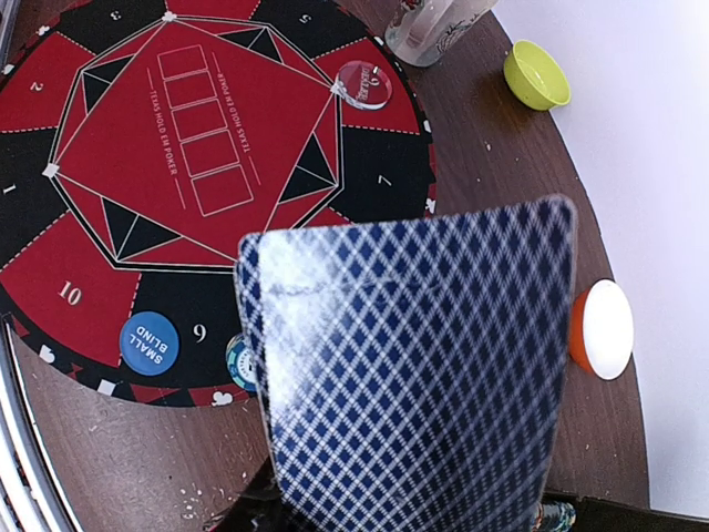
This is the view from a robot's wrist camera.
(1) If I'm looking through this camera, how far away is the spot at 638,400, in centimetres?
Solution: The depth is 45.6 cm.
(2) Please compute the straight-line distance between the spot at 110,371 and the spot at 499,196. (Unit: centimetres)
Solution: It's about 42.6 cm.
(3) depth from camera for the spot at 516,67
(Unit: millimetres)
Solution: That's 421 mm.
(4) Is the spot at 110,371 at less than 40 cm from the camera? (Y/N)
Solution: Y
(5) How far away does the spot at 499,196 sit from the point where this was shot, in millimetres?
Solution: 413 mm.
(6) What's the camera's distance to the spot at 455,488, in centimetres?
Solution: It's 6.1 cm away.
